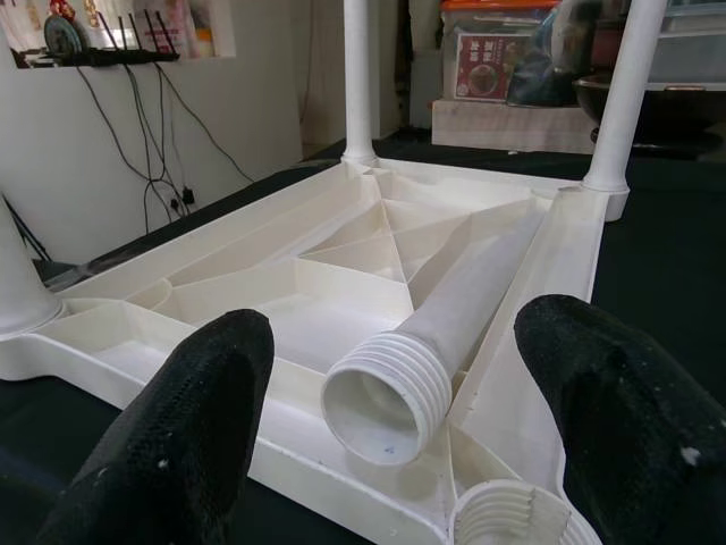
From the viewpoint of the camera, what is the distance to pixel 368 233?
446 millimetres

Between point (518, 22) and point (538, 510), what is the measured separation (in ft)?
4.23

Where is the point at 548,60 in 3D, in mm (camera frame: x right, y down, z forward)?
(482, -535, 1186)

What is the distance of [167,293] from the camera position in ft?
1.09

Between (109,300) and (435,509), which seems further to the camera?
(109,300)

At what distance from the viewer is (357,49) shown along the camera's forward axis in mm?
564

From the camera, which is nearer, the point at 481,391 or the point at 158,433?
the point at 158,433

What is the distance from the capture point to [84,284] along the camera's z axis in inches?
13.03

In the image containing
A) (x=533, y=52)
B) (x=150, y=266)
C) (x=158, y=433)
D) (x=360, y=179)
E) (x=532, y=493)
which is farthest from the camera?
(x=533, y=52)

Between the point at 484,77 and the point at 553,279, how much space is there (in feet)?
3.56

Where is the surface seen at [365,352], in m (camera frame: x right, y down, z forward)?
(0.001, 0.035, 0.188)

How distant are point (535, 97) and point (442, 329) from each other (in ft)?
3.82

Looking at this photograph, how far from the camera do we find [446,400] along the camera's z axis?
0.635ft

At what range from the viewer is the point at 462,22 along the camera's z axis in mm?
1211

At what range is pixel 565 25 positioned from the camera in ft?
3.80

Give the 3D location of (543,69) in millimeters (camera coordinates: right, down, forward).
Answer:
(472, -513, 1190)

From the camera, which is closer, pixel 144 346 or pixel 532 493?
pixel 532 493

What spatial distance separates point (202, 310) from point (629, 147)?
0.45 meters

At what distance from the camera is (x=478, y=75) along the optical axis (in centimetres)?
125.8

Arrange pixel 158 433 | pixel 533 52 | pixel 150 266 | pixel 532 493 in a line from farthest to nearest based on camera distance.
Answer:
pixel 533 52, pixel 150 266, pixel 532 493, pixel 158 433

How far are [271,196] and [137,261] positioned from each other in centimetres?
17.1

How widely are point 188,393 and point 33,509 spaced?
21.8 centimetres

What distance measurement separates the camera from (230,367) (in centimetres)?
7.7
